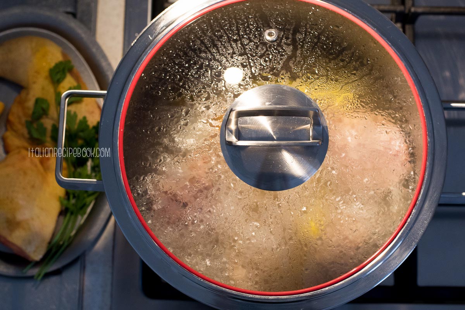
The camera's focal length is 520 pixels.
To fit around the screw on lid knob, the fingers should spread 7.8 cm.
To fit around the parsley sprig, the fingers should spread 7.1 cm.
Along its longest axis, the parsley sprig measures 21.9 cm.
